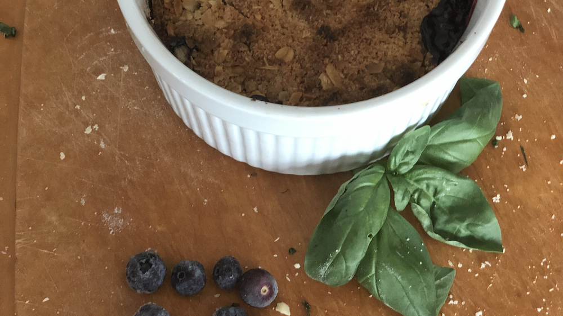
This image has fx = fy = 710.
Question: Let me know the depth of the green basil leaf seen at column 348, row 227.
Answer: Approx. 9.8 in.

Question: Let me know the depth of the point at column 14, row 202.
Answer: Approx. 10.8 in.

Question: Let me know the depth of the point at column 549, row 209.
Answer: Approx. 10.7 in.

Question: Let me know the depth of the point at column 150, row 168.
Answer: Approx. 10.9 in.

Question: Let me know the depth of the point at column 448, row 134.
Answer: Approx. 10.2 in.

